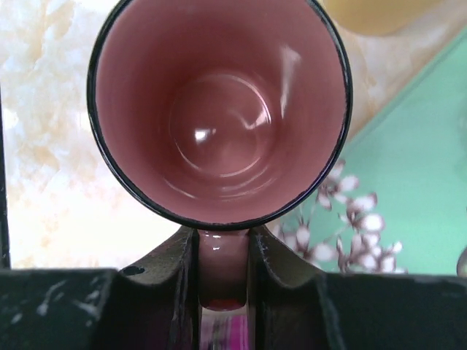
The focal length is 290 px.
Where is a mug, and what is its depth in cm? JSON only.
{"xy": [220, 98], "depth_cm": 13.0}
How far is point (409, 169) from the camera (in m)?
0.214
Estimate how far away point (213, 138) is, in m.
0.133
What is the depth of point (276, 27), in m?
0.100
